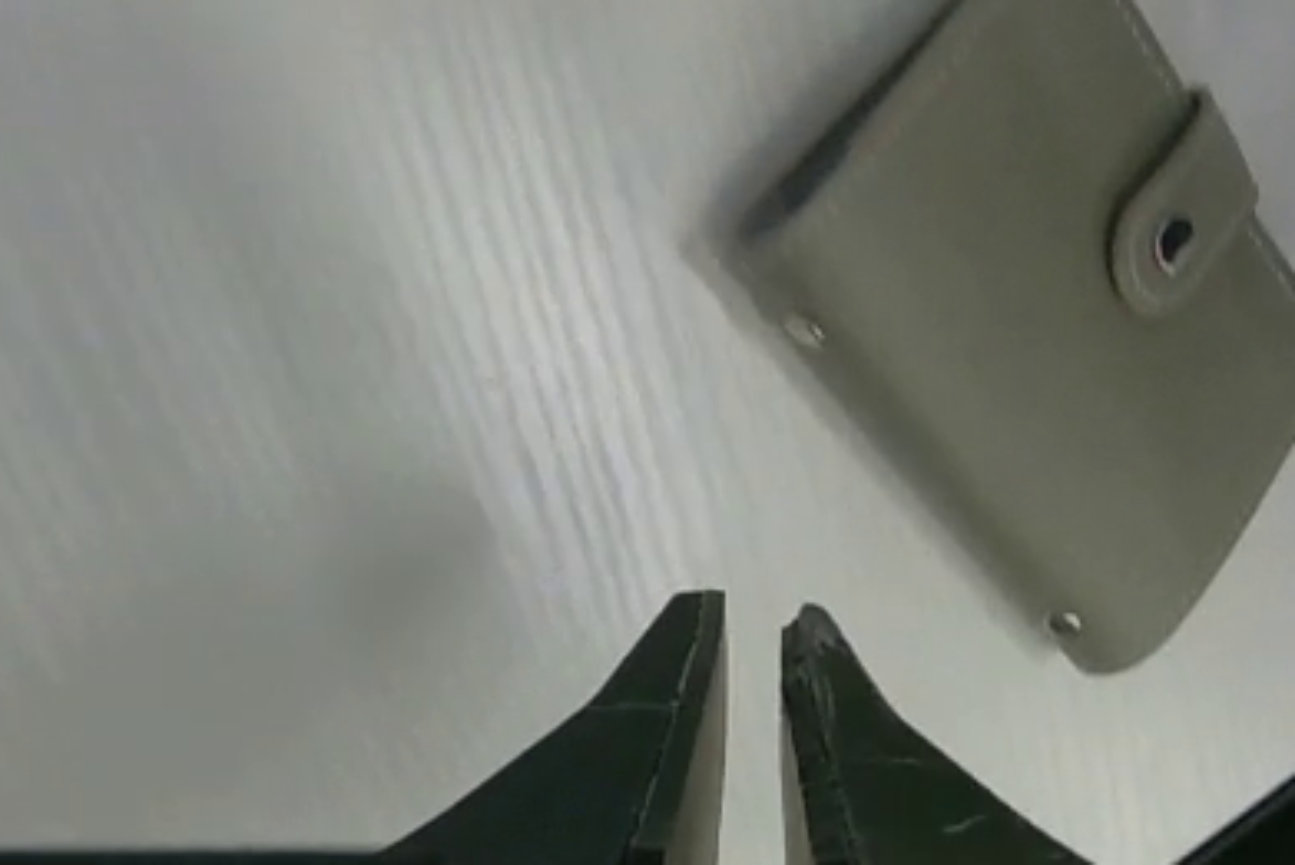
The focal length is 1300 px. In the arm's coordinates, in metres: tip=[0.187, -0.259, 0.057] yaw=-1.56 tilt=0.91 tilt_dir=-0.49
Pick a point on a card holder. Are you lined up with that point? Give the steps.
Card holder: pixel (1025, 270)
Spot straight below the gripper: (586, 580)
Gap right in the picture: about 0.066 m
Gap up in the picture: about 0.045 m
Picture right, in the arm's axes = (cos(yaw), sin(yaw)) = (cos(-1.56), sin(-1.56)) = (0.011, -1.000)
Picture up, in the arm's axes = (-sin(yaw), cos(yaw)) = (1.000, 0.011)
Move = gap right * picture right + gap up * picture up = 0.066 * (0.011, -1.000) + 0.045 * (1.000, 0.011) = (0.046, -0.066) m
Goal = tip + move = (0.187, -0.259) + (0.046, -0.066) = (0.233, -0.325) m
Distance to move = sqrt(0.046^2 + (-0.066)^2) = 0.080 m
Lined up (within 0.02 m)? 0.080 >= 0.02, so no
